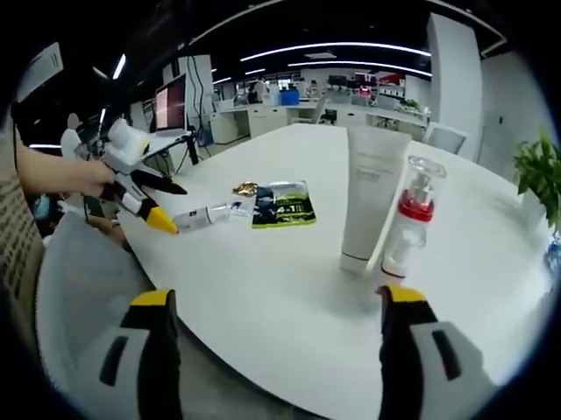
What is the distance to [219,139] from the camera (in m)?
3.578

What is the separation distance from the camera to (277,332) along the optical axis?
0.577 feet

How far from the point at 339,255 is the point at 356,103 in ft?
13.958

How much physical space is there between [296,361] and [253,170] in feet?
1.638

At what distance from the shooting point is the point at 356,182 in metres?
0.168

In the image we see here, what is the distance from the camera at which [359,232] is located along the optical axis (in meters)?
0.192

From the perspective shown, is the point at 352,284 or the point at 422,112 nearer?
the point at 352,284

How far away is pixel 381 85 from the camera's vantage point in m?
3.686

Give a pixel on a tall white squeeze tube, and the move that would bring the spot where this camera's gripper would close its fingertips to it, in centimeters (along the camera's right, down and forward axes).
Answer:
(370,197), offset (7.9, -6.7, 3.9)

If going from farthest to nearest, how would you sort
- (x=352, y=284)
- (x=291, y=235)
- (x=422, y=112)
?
(x=422, y=112) → (x=291, y=235) → (x=352, y=284)

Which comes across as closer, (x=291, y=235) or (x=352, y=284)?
(x=352, y=284)

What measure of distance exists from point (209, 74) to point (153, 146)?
4603 millimetres

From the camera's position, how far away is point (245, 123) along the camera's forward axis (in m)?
3.756

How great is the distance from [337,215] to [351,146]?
199 millimetres

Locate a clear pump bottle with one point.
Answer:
[409, 228]

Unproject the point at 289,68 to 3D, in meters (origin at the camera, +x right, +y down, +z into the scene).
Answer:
(0.324, -4.280, 4.421)

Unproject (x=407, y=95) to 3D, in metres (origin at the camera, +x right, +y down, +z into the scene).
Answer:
(3.536, -3.127, 3.433)

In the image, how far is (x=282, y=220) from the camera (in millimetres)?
338

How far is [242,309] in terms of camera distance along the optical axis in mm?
203
